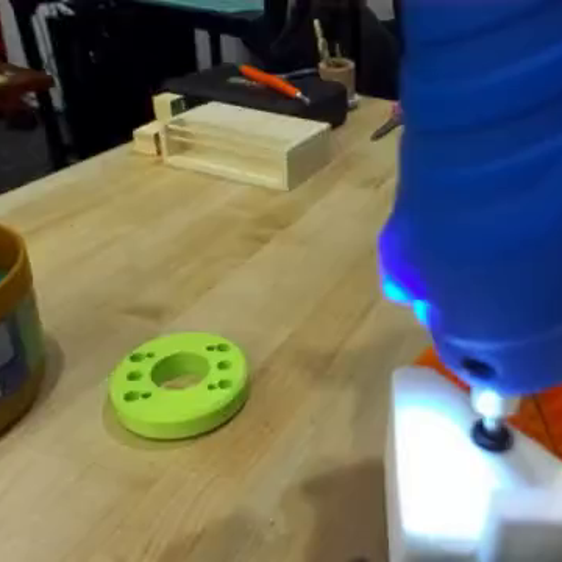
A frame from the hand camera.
### Actual length of the wooden box seen at column 264, row 149, please. Give it in centimeters.
21.1 cm

### Let me know the depth of the wooden box seen at column 264, row 149. Give it in centimeters.
66.8 cm

